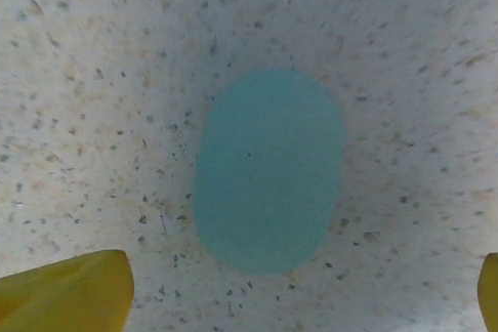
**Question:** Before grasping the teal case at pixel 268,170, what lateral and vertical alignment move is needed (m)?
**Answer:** 0.010 left; 0.011 up

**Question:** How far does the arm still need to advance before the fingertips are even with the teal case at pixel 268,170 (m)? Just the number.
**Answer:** 0.027

